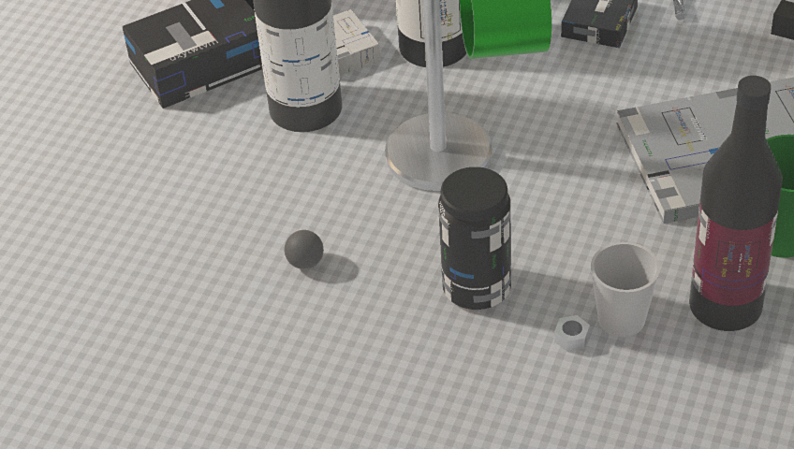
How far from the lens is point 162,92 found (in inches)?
78.40

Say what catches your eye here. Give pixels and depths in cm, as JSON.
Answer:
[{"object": "nut", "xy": [575, 326], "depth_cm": 172.4}, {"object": "jar", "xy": [475, 238], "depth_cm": 167.2}]

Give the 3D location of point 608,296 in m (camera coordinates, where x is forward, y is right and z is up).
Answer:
(1.672, 0.212, -0.073)

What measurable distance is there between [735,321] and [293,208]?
0.508m

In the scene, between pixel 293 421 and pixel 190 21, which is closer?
pixel 293 421

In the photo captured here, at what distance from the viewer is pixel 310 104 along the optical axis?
1937mm

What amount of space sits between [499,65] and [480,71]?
0.084ft

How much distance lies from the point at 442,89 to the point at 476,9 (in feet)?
0.722

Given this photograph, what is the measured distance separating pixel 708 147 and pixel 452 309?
1.193 ft

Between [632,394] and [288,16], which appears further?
[288,16]

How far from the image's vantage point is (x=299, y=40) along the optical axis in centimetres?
186.8

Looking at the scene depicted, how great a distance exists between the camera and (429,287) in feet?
5.849

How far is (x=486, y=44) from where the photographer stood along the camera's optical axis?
5.429 ft

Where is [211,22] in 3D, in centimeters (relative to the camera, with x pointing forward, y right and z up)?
(202.3, -22.6, 24.5)

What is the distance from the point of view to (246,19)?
2025 millimetres

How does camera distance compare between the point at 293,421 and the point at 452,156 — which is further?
the point at 452,156

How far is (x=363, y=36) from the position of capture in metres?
2.043

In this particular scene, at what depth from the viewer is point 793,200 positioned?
1.708 m
